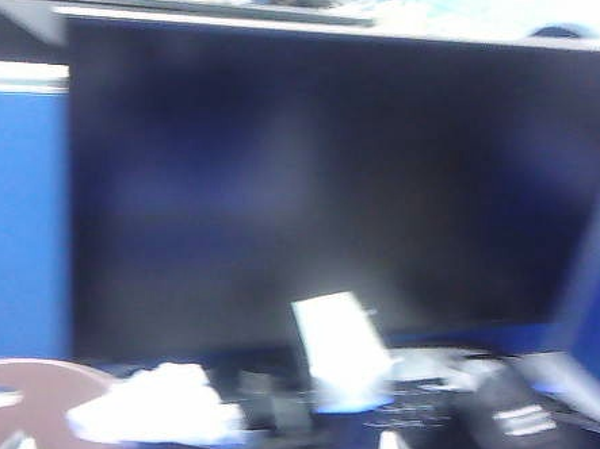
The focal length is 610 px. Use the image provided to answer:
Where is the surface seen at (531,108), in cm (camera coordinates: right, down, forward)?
(24.4, -12.3, 66.2)

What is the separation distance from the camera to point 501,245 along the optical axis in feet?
2.452

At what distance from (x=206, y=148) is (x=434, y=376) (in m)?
0.536

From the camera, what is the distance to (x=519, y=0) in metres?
3.147

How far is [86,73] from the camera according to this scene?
0.497 metres

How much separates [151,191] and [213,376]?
0.345m

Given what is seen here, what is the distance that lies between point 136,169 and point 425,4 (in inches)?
144.09

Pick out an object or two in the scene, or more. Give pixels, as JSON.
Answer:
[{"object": "white wad", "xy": [159, 403]}]

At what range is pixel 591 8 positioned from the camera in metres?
2.775

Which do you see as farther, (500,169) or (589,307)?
(589,307)

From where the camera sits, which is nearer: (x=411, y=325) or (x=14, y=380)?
(x=14, y=380)

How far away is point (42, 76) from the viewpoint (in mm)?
630

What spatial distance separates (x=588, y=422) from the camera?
0.891m

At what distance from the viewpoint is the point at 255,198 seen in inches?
23.80

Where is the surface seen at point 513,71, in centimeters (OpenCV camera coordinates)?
(21.6, -15.6, 63.1)

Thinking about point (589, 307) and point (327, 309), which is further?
point (589, 307)

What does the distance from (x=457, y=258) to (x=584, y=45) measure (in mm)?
267

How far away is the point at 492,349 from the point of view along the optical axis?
1.015 meters
